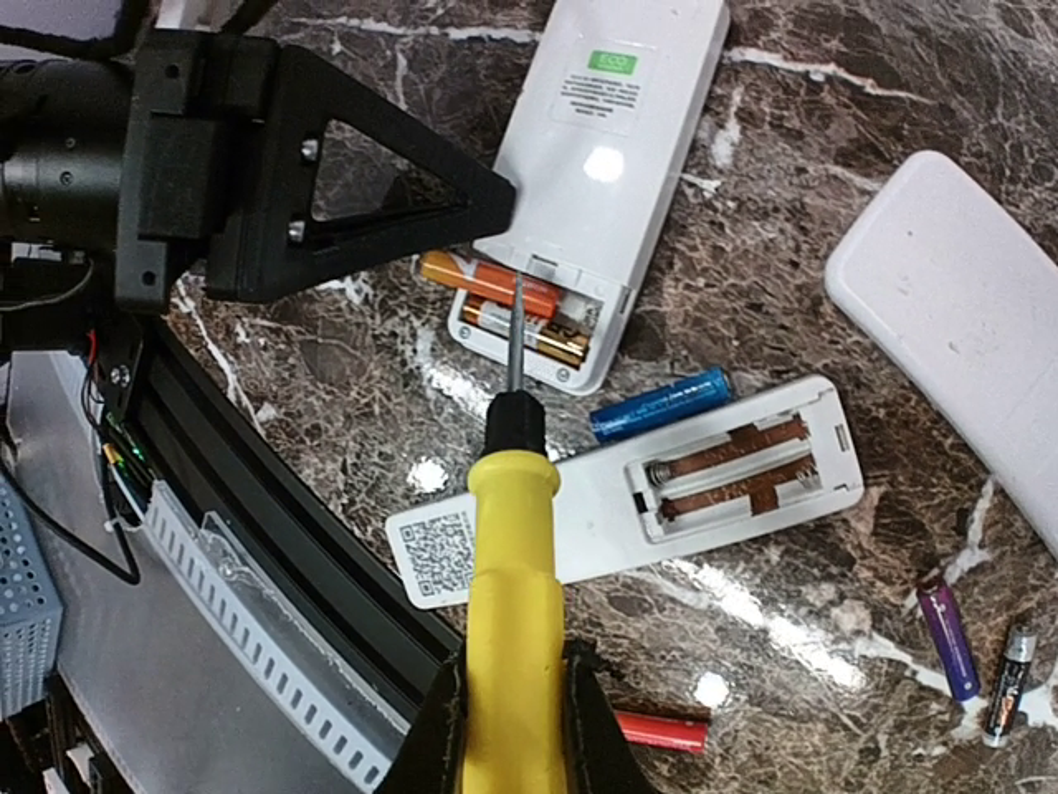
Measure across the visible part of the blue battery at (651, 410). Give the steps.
Physical span ≈ 4.2 cm
Edges: (594, 431), (729, 382)
Span in pixels = sqrt((729 - 594)^2 + (431 - 382)^2) = 144 px
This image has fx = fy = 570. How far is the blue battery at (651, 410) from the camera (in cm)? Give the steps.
Depth = focal length * physical span / span in pixels = 570 * 4.2 / 144 = 16.6 cm
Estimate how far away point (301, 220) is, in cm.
13.1
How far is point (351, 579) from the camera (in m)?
0.225
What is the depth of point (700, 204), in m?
0.157
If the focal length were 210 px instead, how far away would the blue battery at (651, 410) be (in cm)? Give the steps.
Depth = focal length * physical span / span in pixels = 210 * 4.2 / 144 = 6.1 cm
